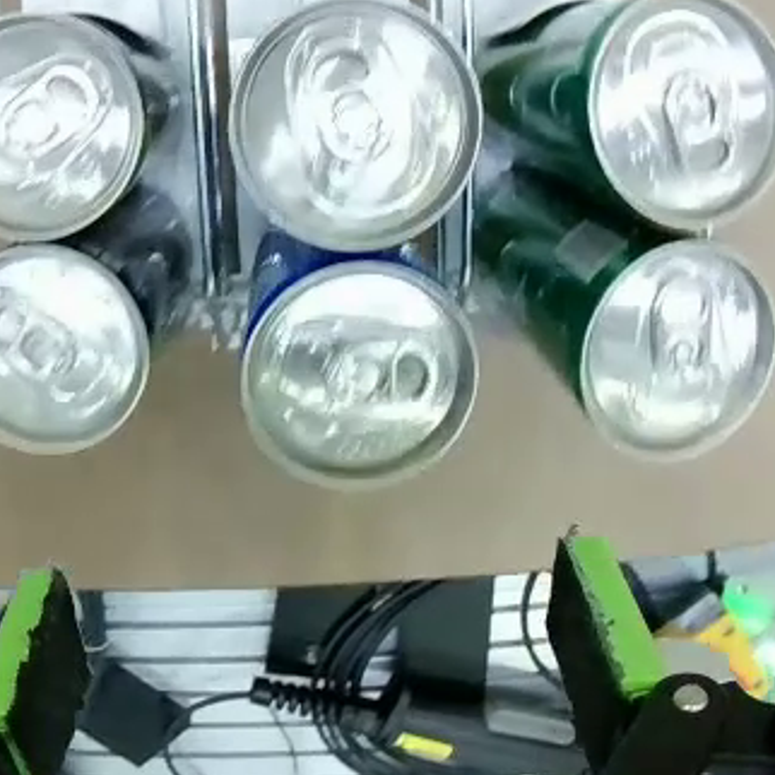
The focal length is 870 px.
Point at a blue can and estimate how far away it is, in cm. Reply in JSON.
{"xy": [357, 347], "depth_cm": 18.8}
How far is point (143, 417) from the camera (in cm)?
34.9
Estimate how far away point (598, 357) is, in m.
0.188
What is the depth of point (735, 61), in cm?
16.5
